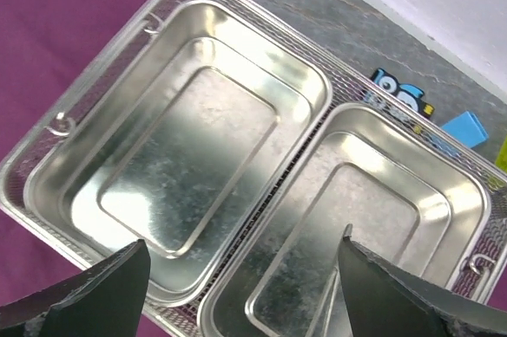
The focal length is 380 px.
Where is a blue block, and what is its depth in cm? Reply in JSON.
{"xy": [464, 127], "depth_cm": 34.8}
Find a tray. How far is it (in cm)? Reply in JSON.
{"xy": [158, 174], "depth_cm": 33.9}
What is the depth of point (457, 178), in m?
0.33
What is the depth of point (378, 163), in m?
0.36
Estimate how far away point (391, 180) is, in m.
0.36
